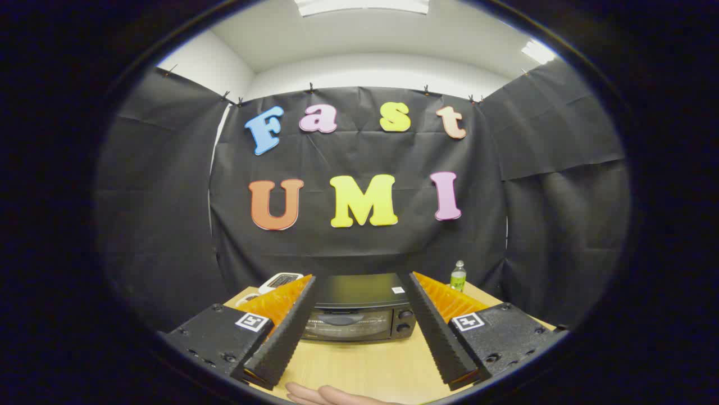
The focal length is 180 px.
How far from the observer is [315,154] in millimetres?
1059

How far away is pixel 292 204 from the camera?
969 mm

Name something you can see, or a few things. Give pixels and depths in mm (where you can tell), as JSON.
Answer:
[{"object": "small green bottle", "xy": [458, 277], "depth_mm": 602}, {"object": "black toaster oven", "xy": [359, 308], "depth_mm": 379}, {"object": "wooden table", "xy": [365, 365]}]

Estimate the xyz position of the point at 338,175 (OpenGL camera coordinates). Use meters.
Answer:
(-0.153, 0.230, -1.047)

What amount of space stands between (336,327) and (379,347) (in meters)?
0.158

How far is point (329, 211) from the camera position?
0.989m

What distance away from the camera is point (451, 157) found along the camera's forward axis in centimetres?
109.8

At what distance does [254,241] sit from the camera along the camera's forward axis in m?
0.887

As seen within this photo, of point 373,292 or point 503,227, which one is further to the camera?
point 503,227

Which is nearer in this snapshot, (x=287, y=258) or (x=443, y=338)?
(x=443, y=338)

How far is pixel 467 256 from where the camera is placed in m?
0.979

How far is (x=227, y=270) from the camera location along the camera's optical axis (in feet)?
2.715

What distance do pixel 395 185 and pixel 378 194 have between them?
0.124m

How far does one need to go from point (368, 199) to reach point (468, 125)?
1087 millimetres

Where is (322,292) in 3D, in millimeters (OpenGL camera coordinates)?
(-123, -274, -473)

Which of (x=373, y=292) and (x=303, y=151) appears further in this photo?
(x=303, y=151)

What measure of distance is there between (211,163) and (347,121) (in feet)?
3.302

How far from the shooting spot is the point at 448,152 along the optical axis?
111.1 centimetres
